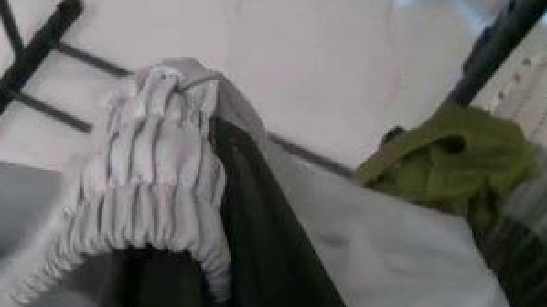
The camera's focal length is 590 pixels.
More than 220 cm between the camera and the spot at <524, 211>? no
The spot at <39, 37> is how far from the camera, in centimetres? 115.0 cm
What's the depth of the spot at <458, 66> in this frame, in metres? 1.302 m
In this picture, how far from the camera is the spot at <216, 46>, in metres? 1.246 m
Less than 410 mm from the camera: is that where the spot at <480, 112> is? no
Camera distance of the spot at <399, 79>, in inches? 50.0 in
